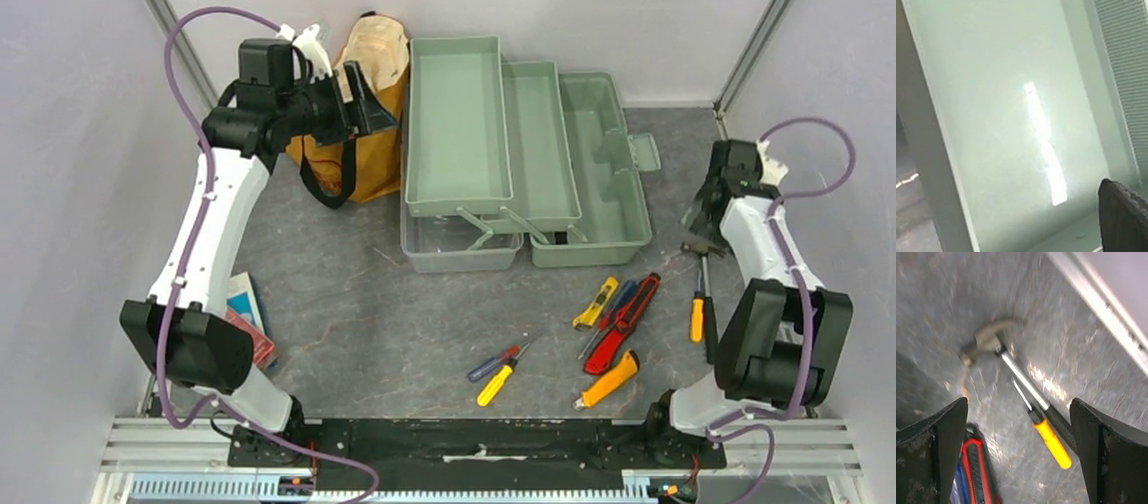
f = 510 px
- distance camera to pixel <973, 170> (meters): 0.286
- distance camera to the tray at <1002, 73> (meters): 0.302
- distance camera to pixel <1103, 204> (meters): 0.143
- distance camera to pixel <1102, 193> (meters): 0.147
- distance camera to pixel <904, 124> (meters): 0.259
